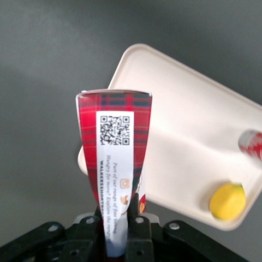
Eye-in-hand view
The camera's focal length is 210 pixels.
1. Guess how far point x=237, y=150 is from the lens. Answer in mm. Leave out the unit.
427
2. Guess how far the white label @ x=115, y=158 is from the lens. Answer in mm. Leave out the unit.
107
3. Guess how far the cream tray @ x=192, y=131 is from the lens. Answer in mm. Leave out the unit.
414
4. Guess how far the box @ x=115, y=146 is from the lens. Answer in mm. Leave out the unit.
106
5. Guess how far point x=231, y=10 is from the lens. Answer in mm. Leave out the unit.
377
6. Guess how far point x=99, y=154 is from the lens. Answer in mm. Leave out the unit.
107
